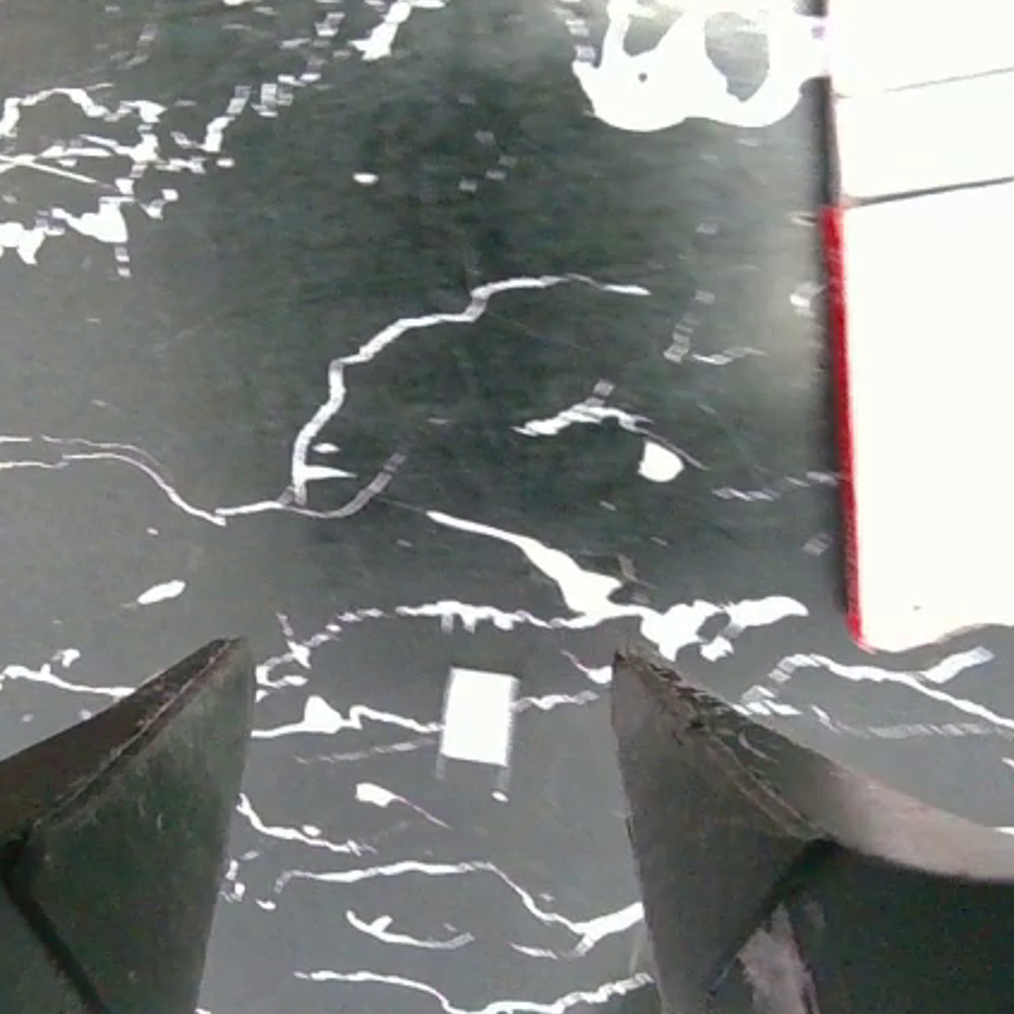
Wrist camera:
How about the tiny white scrap at (480, 696), does it exceed 0.99 inches across? Write 1 for yes and 0 for no.
Answer:
0
Range to the tiny white scrap at (480, 696)? Measure in inches. A rough figure will do.
Answer:
7 inches.
